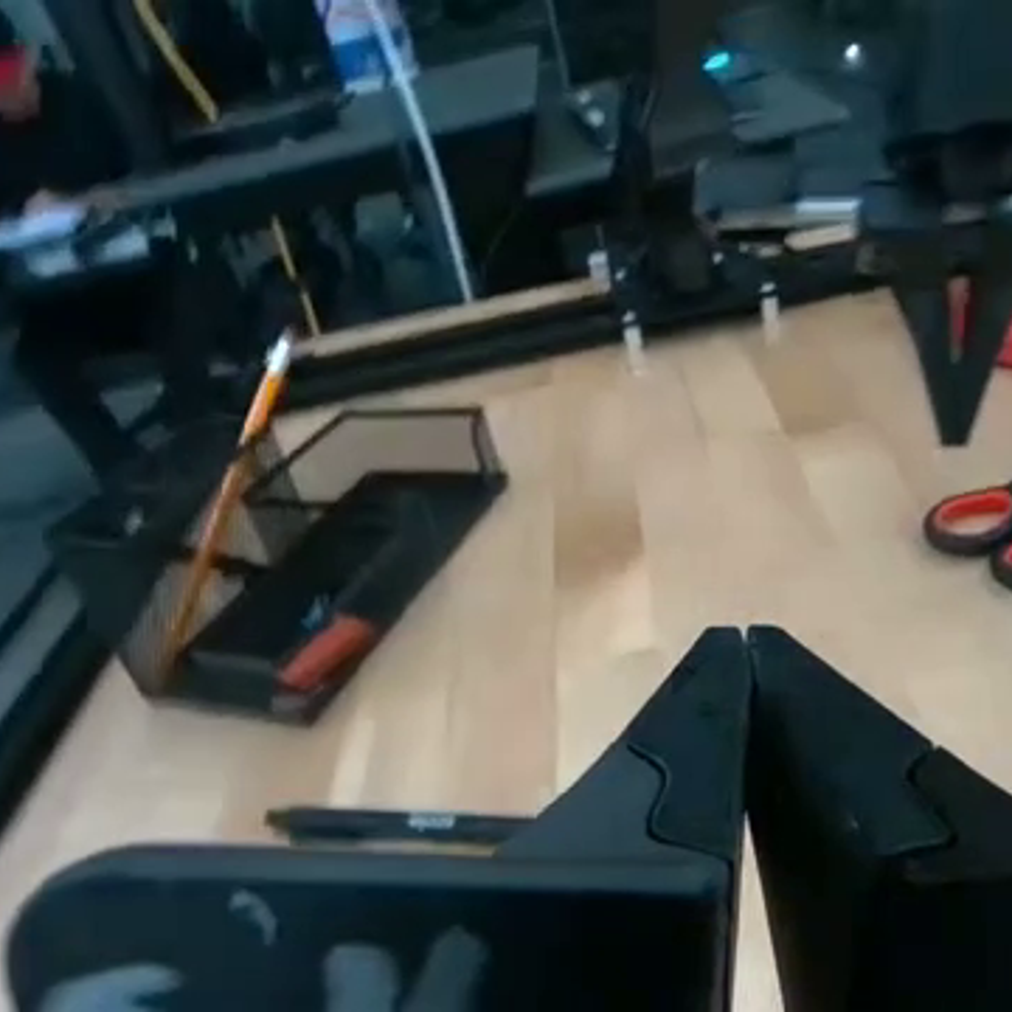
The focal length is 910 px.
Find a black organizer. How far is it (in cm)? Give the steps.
Pixel: (355, 515)
Edge pixels: (126, 668), (447, 411)
Size in pixels = √((447 − 126)² + (668 − 411)²) = 411 px
Actual size ≈ 22.0 cm
Depth = focal length × actual size / size in pixels = 910 × 22.0 / 411 = 48.7 cm
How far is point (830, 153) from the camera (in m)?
0.964
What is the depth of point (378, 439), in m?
0.568
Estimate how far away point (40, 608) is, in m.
2.187
